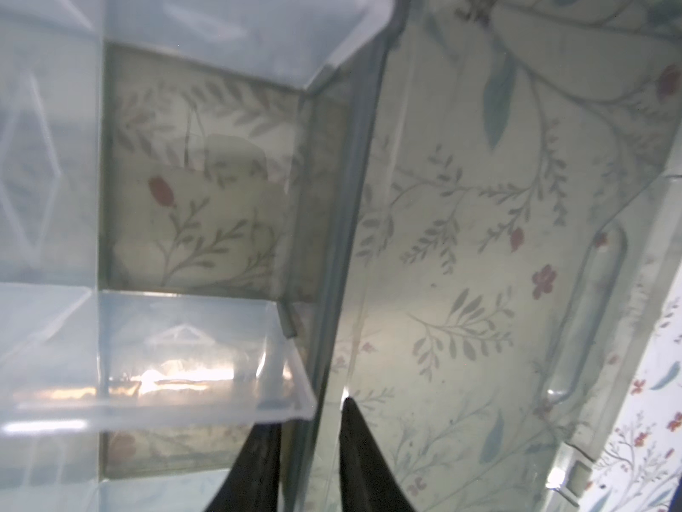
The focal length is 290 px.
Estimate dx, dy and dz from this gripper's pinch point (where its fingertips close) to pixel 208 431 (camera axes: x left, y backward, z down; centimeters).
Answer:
(4.5, -2.2, 2.0)

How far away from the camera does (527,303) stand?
0.524ft

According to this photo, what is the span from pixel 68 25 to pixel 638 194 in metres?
0.249

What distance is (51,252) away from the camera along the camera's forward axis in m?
0.083

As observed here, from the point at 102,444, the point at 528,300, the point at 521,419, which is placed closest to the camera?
the point at 102,444

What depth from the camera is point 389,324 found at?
0.135 meters

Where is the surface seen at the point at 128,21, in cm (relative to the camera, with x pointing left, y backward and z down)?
(6.1, -7.6, -6.3)

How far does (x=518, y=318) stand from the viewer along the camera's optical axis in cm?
16.1

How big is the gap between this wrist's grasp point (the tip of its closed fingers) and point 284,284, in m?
0.043

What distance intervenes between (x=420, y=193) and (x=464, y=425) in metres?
0.125

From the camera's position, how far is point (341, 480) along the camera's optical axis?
83 mm

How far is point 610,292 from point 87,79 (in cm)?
25.4

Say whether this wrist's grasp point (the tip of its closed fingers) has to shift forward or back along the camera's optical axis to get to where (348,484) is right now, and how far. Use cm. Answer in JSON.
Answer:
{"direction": "back", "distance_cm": 2.1}

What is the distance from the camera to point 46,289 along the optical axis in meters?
0.085

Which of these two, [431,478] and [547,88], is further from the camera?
[431,478]

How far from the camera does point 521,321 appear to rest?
0.162 m

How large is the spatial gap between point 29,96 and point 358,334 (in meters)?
0.135

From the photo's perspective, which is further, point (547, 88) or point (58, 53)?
point (547, 88)

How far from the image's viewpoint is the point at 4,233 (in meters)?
0.078

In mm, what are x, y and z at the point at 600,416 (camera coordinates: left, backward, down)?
(-165, -205, 96)

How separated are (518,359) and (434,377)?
2.05 inches

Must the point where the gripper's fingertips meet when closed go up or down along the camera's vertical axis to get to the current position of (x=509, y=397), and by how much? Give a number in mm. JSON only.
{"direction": "down", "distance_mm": 26}

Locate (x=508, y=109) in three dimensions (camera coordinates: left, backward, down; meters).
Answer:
(-0.070, -0.128, -0.058)

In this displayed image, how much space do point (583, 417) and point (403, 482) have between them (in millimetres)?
124

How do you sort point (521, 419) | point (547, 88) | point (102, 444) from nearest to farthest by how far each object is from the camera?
point (102, 444) < point (547, 88) < point (521, 419)

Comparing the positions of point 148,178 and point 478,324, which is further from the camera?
point 478,324

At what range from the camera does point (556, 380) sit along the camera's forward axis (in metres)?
0.182
